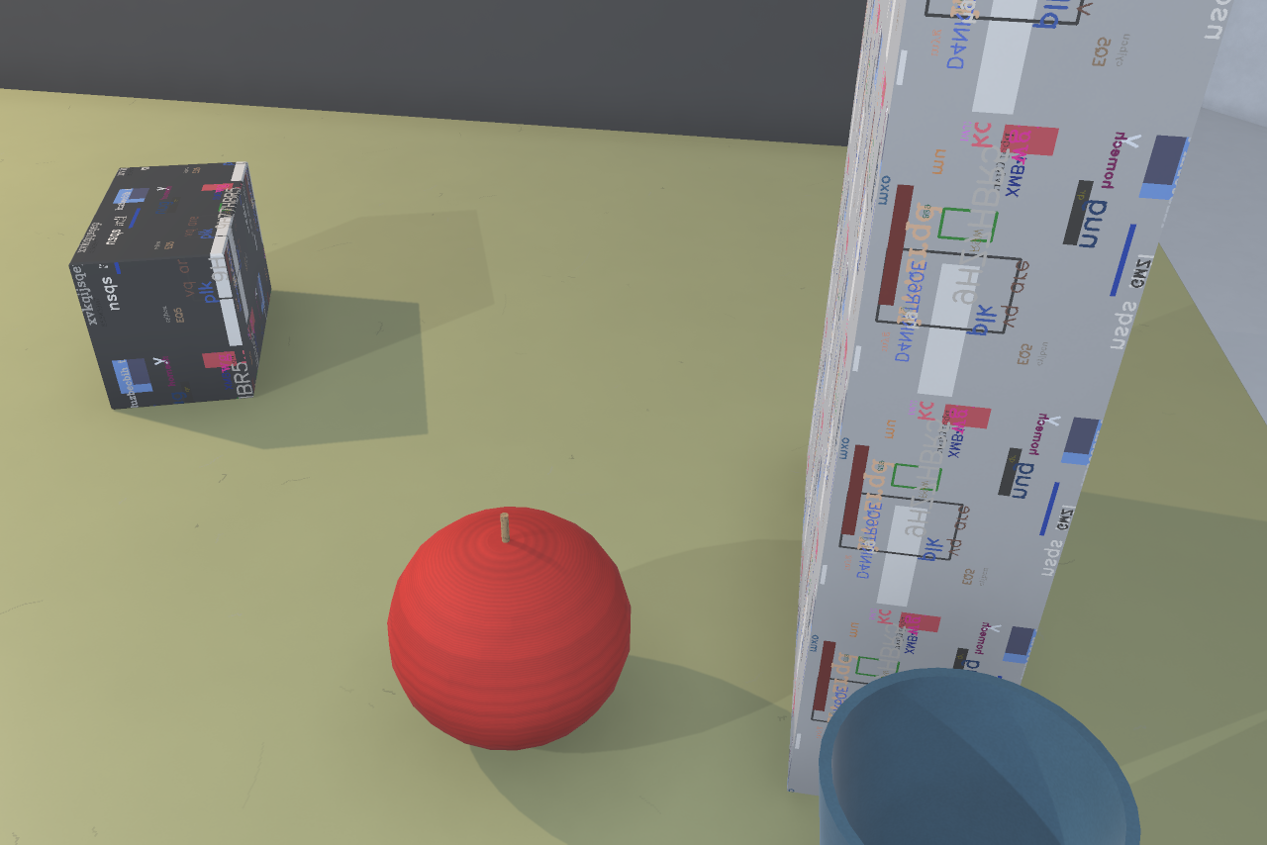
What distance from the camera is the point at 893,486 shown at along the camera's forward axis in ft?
0.928

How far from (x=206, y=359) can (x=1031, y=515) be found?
0.400 metres

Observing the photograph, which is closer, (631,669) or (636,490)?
(631,669)

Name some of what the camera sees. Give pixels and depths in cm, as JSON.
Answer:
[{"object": "box", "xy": [175, 285], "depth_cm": 50.5}]

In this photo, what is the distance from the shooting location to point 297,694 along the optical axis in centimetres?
38.7

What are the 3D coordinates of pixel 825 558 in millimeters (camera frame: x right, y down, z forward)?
(53, 37, 300)

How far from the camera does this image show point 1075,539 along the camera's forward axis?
1.528 ft

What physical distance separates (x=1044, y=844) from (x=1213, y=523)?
9.95 inches

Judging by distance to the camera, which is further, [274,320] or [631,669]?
[274,320]

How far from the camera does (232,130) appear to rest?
0.867 m

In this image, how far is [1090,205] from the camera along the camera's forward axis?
0.234m

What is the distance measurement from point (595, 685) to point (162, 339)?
0.989ft

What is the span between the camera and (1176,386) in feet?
1.872

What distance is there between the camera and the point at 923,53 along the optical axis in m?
0.223

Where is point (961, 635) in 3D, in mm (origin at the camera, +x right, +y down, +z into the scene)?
(92, 60, 307)

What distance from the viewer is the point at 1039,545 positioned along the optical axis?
286 mm

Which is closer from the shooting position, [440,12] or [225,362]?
[225,362]

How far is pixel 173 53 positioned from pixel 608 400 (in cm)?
58.7
